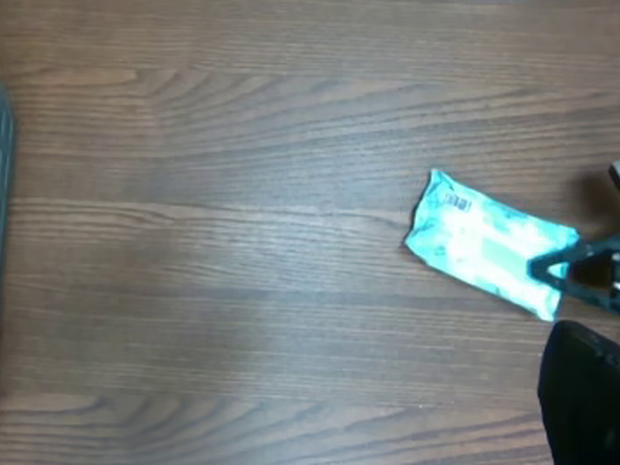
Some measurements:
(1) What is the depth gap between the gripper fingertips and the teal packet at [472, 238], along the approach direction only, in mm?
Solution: About 339 mm, forward only.
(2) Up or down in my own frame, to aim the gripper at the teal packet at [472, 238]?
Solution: Move down.
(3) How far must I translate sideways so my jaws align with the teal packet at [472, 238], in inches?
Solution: It comes to 8.1 in right.
